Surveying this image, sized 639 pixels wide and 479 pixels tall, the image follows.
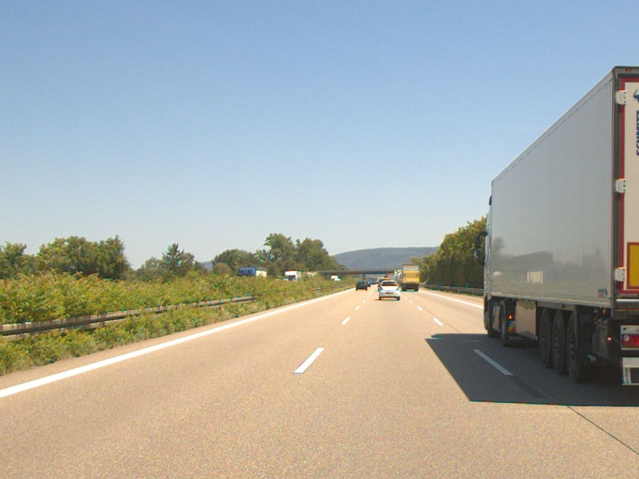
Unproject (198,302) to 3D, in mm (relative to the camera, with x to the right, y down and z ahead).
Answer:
(-4200, 2081, 34248)

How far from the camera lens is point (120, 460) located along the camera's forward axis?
8.36 meters

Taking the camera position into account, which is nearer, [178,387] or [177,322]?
[178,387]

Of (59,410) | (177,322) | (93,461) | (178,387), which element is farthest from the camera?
(177,322)

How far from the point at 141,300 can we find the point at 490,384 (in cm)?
1437

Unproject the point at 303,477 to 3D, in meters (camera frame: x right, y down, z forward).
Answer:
(-0.13, 1.77, 7.56)

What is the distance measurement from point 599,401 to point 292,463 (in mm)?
5514

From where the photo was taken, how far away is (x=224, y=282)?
41.6m

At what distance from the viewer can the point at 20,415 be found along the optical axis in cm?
1115

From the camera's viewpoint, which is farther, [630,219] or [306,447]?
[630,219]

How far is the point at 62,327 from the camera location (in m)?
20.2

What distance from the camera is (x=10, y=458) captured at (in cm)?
859

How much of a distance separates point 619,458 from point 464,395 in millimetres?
4586

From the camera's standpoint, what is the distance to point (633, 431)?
9737 mm

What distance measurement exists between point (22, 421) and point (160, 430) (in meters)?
1.67

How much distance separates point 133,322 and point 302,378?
985 cm

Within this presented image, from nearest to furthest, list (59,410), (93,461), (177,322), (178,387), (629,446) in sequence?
(93,461) < (629,446) < (59,410) < (178,387) < (177,322)

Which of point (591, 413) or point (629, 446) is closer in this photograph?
point (629, 446)

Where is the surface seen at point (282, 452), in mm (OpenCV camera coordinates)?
(-325, 1800, 8592)

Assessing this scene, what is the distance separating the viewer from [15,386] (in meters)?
14.1

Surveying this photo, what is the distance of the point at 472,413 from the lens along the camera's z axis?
439 inches

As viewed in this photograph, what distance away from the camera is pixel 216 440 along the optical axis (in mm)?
9286

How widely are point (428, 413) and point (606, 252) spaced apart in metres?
3.27
